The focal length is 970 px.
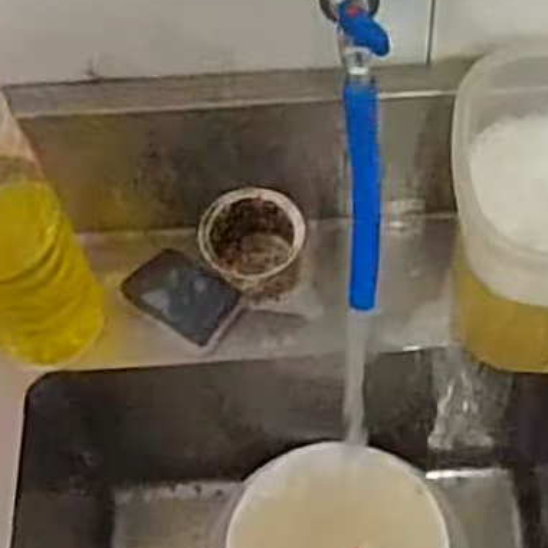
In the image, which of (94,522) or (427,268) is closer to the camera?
(427,268)

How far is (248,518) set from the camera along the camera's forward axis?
0.762 meters

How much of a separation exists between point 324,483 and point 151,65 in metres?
0.352

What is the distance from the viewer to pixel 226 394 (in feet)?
3.042

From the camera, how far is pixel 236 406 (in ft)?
3.054

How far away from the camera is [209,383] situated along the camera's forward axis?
3.029 ft

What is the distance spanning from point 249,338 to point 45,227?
0.603 feet

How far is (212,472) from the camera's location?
0.924 meters

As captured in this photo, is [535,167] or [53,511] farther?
[53,511]

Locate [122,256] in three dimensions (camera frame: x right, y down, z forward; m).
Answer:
(-0.119, -0.013, 0.781)

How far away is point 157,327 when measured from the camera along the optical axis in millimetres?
718

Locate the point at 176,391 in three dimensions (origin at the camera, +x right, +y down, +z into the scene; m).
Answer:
(-0.091, 0.111, 0.915)

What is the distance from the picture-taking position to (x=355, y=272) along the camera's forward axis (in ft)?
1.957

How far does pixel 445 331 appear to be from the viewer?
27.86 inches

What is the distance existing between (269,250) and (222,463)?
268 mm

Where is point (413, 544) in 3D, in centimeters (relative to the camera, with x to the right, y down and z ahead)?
(10.9, 21.1, 74.2)

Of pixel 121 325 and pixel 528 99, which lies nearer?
pixel 528 99

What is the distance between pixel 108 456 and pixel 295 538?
0.715 ft

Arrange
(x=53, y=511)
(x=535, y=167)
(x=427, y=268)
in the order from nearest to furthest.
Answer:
1. (x=535, y=167)
2. (x=427, y=268)
3. (x=53, y=511)

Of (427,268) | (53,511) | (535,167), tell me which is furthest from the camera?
(53,511)

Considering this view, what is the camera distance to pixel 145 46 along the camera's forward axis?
662 mm

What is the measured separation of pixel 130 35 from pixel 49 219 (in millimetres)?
137

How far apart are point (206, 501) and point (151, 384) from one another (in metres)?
0.122
